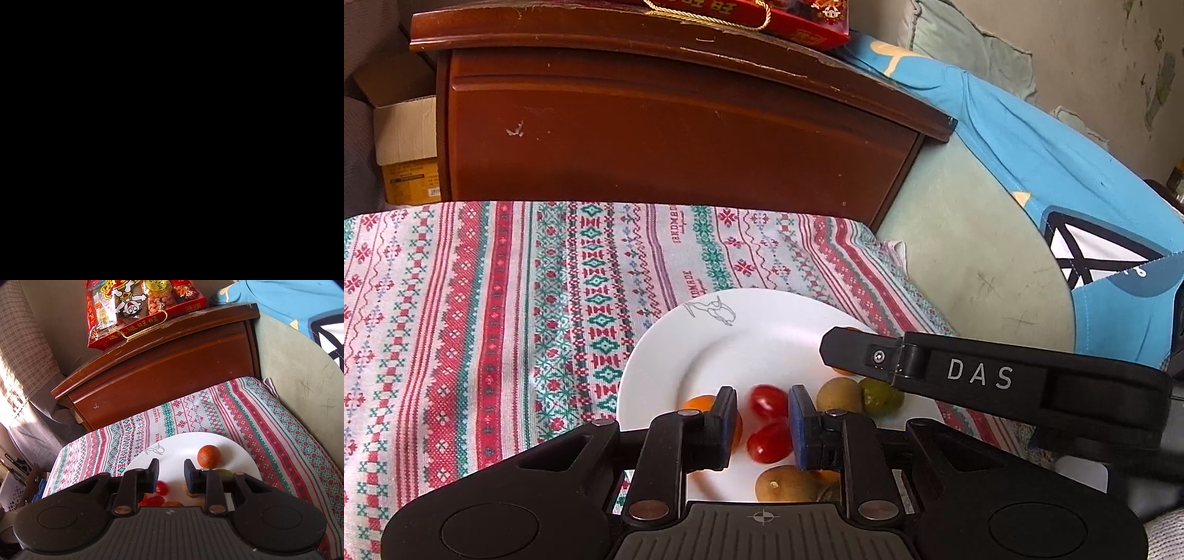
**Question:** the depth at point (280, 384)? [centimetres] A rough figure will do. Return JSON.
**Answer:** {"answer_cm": 24}

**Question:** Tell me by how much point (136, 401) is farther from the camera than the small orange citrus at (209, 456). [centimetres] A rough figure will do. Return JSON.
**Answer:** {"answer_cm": 16}

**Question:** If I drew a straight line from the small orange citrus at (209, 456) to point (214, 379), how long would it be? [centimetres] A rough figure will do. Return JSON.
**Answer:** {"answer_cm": 19}

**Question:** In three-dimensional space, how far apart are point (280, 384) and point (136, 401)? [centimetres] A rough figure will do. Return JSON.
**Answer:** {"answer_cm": 30}

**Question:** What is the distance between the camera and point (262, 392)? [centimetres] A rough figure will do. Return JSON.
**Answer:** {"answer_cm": 26}

